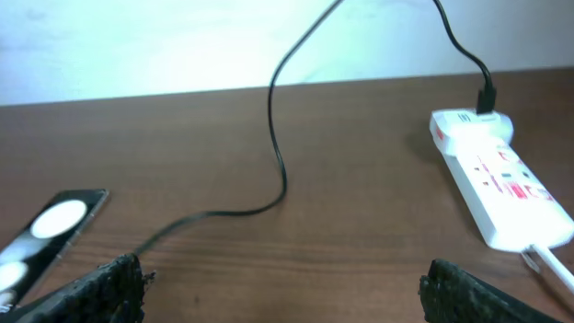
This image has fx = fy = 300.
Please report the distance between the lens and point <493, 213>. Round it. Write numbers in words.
twenty-five centimetres
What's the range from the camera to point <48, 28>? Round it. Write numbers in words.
fifty-seven centimetres
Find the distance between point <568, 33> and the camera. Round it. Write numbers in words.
fifty centimetres
